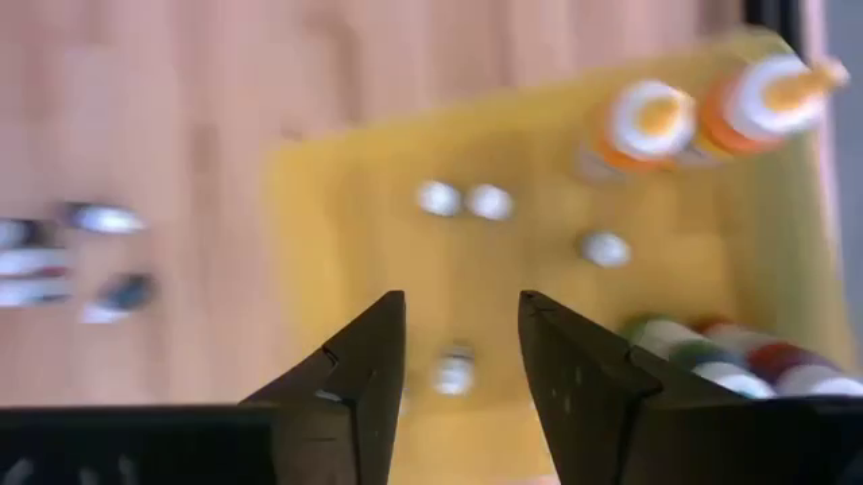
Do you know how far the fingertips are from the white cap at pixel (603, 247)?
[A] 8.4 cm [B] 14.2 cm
[B] 14.2 cm
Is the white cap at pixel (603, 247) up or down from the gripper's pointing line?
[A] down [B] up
[A] down
